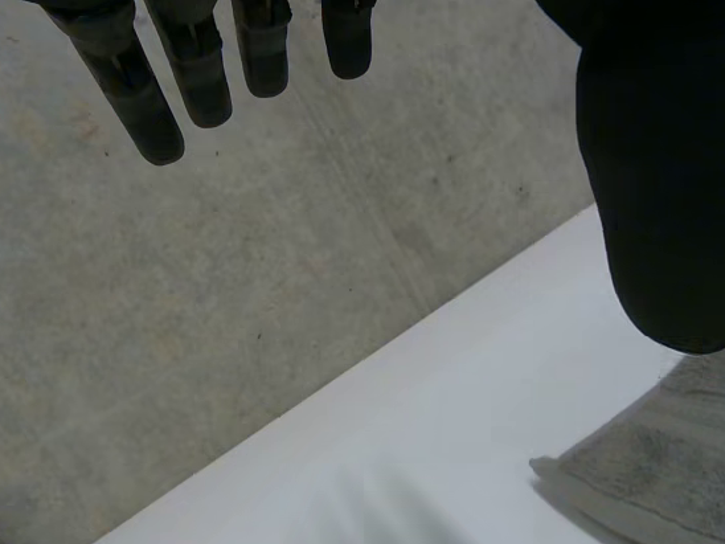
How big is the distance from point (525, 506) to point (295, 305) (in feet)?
1.382

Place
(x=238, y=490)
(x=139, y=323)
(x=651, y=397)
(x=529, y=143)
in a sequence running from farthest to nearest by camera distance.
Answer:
(x=529, y=143) > (x=139, y=323) > (x=238, y=490) > (x=651, y=397)

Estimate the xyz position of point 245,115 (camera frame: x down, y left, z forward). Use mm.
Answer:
(-192, 144, 638)

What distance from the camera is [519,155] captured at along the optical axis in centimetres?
75.0

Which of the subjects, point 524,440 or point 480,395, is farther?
point 480,395

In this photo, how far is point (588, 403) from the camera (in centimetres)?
34.3

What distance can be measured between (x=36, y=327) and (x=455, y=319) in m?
0.481

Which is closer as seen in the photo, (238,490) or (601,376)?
(601,376)

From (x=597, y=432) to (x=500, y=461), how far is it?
6.4cm

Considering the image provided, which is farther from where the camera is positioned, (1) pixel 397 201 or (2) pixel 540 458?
(1) pixel 397 201

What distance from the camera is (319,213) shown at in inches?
26.29

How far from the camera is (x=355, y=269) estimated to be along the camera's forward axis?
0.683 metres

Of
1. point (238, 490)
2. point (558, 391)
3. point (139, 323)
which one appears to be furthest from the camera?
point (139, 323)

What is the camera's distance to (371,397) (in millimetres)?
551

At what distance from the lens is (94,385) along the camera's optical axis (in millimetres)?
595

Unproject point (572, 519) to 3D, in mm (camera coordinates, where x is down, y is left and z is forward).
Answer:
(128, -108, 264)

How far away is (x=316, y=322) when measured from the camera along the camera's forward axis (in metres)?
0.669

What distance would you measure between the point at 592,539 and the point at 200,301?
497 mm

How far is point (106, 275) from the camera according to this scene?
1.958 feet

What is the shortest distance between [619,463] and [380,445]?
0.684ft

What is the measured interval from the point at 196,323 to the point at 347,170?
0.270 metres

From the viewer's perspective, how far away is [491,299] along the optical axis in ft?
2.072

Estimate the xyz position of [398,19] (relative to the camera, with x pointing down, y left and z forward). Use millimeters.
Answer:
(-338, -48, 693)
